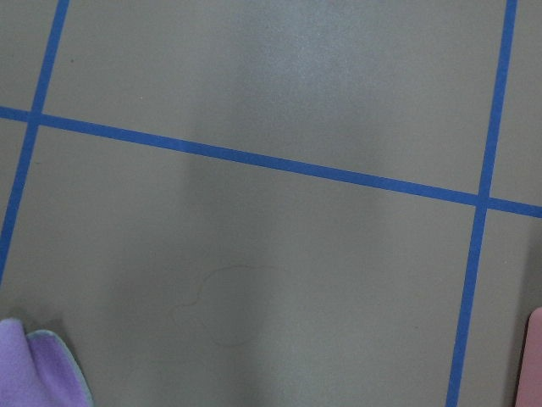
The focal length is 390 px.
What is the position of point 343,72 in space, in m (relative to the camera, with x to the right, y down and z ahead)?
(0.063, -0.115, 0.347)

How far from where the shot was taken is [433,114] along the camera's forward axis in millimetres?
345

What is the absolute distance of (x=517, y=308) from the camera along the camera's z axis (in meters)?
0.333

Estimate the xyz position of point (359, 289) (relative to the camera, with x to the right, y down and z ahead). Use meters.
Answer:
(0.075, 0.074, 0.334)

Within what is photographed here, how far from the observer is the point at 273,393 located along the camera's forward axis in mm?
328

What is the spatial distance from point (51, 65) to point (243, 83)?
0.170m

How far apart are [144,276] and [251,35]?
0.757 ft

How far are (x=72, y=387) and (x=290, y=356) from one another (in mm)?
180

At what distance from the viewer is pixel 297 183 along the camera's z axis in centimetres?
34.0

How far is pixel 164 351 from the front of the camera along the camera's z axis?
1.080 feet

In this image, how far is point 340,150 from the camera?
13.46 inches

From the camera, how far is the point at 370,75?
0.347 m

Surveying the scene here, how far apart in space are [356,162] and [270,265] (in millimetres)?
117

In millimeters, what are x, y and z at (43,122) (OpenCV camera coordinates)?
(-199, -70, 341)

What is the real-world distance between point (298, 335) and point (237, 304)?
2.27 inches

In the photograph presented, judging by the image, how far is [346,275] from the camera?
33.5cm

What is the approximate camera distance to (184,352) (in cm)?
32.9
